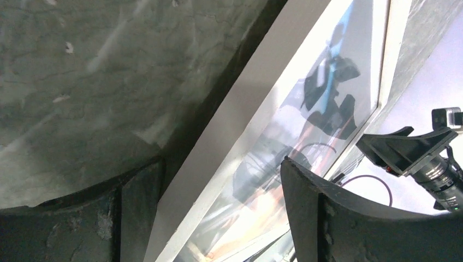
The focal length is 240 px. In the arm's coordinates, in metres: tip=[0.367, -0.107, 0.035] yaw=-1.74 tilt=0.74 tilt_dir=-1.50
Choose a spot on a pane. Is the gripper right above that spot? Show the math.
Pane: pixel (327, 107)
Where the gripper would land: (197, 138)
Offset right in the image ≈ 0.151 m
Offset up in the image ≈ -0.035 m (measured in the arm's xy plane; from this camera angle, the point appears above the landing spot)
Image right, in the arm's axes = (cos(yaw), sin(yaw)) = (cos(-1.74), sin(-1.74)) = (-0.168, -0.986)
Image up, in the arm's axes = (-sin(yaw), cos(yaw)) = (0.986, -0.168)
Move = offset right · image right + offset up · image up = 0.151 · (-0.168, -0.986) + (-0.035) · (0.986, -0.168) = (-0.060, -0.143) m
Goal = tip + move = (0.367, -0.107) + (-0.060, -0.143) = (0.307, -0.250) m
Length of the move = √((-0.060)² + (-0.143)²) = 0.155 m
Lined up (within 0.02 m)? 0.155 ≥ 0.02, so no
